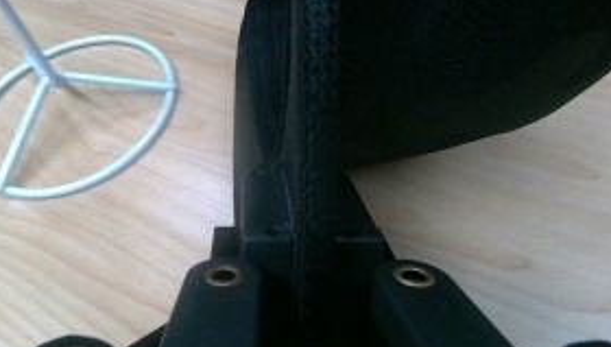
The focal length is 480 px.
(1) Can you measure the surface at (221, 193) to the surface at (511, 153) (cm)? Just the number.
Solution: 14.4
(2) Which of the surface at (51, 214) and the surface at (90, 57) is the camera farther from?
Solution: surface at (90, 57)
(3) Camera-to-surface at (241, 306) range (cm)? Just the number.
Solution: 6.6
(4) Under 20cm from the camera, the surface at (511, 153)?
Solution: No
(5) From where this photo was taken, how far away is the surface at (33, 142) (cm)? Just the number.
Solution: 27.2
